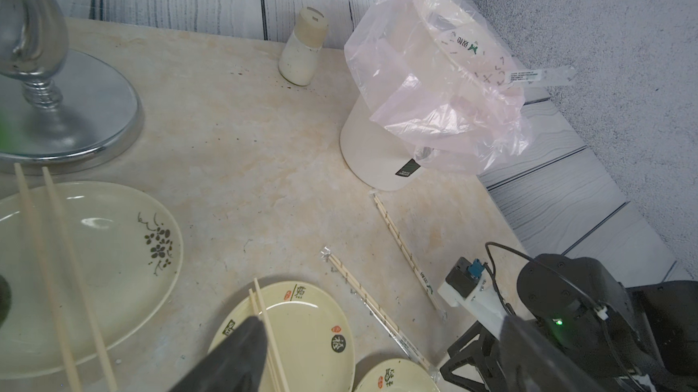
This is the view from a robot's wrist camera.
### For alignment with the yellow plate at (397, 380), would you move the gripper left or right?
right

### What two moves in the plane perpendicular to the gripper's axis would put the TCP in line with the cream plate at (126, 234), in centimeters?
24.4cm to the left / 8.1cm down

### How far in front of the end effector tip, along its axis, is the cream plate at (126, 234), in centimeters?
14.7cm

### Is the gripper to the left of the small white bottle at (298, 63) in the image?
no

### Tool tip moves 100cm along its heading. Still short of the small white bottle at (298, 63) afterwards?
no

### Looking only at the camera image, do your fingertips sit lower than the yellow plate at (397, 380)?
no

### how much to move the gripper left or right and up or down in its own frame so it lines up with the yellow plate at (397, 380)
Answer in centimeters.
2.6cm to the right / 27.0cm down

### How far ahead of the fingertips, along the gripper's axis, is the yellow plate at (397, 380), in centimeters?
12.3cm

